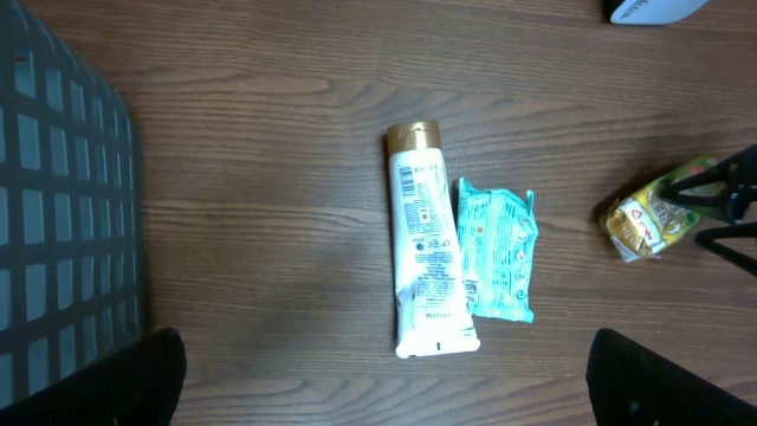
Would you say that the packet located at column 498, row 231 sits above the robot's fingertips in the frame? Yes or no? Yes
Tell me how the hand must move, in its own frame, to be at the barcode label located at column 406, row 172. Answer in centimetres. 2.3 right; 4.1 down; 24.3 forward
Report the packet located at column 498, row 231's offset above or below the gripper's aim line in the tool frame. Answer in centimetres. 9.9 down
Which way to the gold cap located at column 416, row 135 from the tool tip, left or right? right
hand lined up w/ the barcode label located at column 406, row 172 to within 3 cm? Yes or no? No
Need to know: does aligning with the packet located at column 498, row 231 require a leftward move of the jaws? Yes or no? No
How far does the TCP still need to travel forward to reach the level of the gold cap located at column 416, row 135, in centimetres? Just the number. 25.7
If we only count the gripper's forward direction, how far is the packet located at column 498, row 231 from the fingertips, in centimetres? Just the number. 24.2
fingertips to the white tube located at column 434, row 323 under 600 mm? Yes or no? Yes
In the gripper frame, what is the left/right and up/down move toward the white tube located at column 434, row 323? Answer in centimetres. 4.9 right; 16.4 down
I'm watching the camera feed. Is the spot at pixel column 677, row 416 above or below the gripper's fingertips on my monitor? Below
